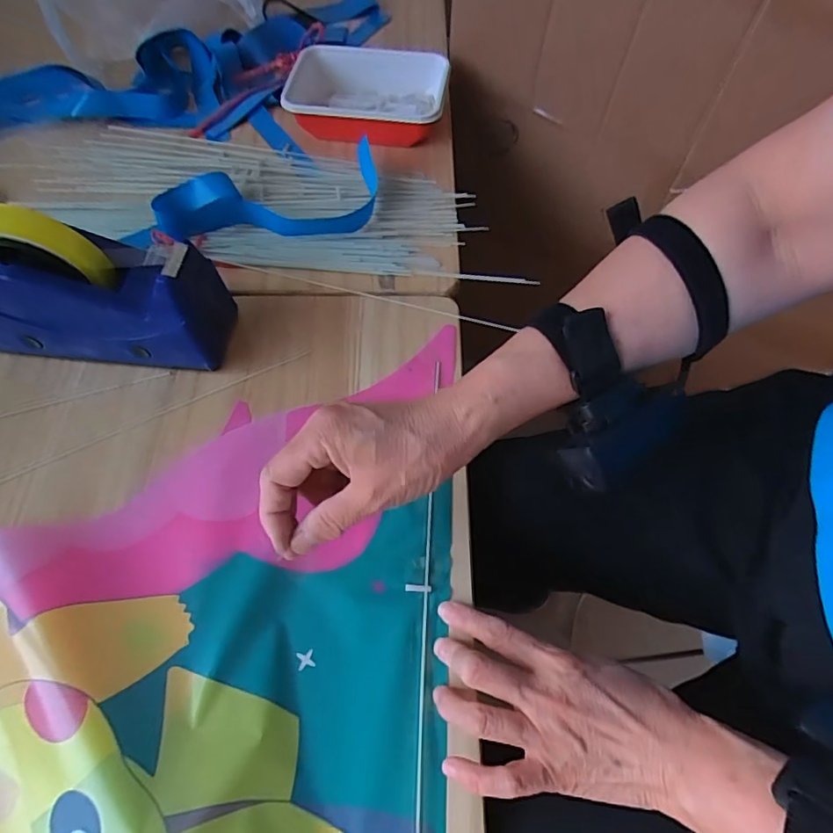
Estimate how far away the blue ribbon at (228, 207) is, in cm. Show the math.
Opposite edges: (123, 238), (379, 187)
Actual size ≈ 25.3 cm
Size in pixels = √((379 − 123)² + (238 − 187)²) = 261 px
Focal length ≈ 530 px
Distance = focal length × actual size ÷ size in pixels = 530 × 25.3 ÷ 261 = 51.4 cm
